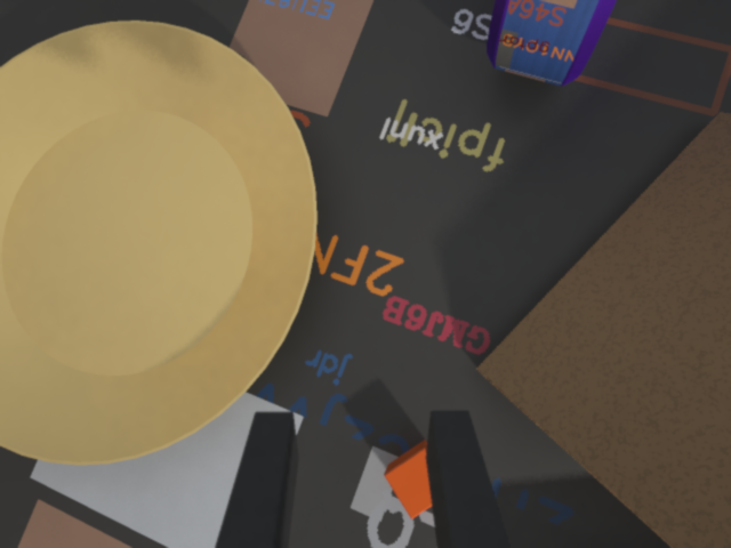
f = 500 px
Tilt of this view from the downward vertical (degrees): 12
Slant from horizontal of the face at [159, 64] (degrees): 29
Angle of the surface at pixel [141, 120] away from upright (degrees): 90
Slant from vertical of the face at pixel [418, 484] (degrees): 90
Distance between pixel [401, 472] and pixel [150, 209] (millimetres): 159
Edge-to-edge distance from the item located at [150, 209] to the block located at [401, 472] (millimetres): 59
